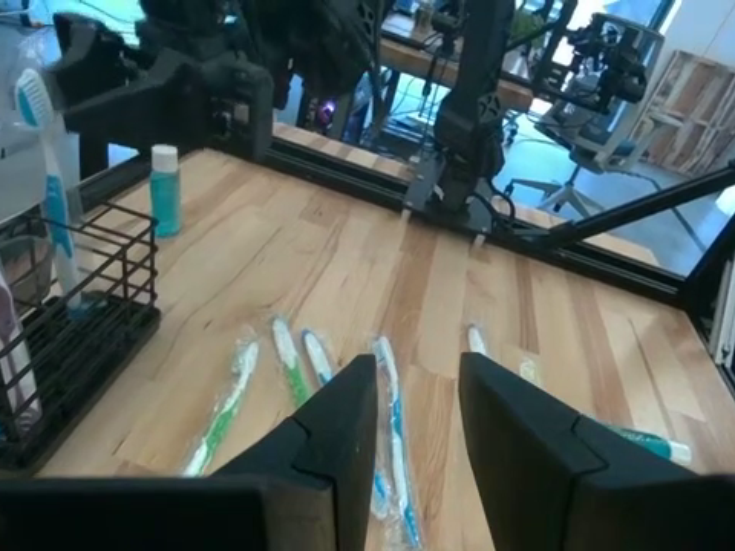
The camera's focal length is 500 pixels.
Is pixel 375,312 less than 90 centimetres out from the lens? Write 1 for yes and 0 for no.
1
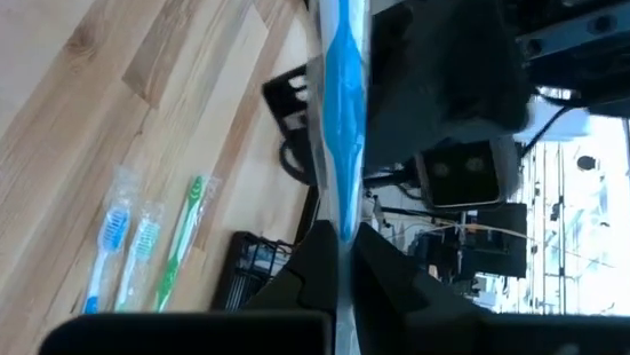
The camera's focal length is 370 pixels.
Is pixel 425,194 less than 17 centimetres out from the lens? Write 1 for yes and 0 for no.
0
